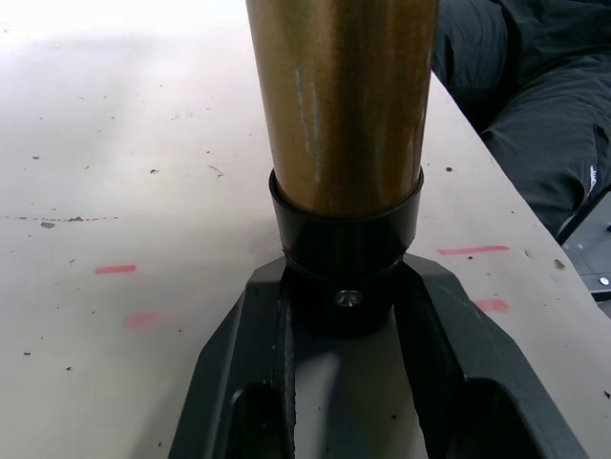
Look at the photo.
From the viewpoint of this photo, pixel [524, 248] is 115 mm away.
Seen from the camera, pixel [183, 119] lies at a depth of 161 mm.
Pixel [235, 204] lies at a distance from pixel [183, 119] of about 60 mm.
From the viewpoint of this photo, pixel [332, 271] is 75 mm away.
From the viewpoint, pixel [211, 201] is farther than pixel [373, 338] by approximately 32 mm.
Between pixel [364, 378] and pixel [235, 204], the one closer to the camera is pixel [364, 378].
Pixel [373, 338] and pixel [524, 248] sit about 60 mm from each other.
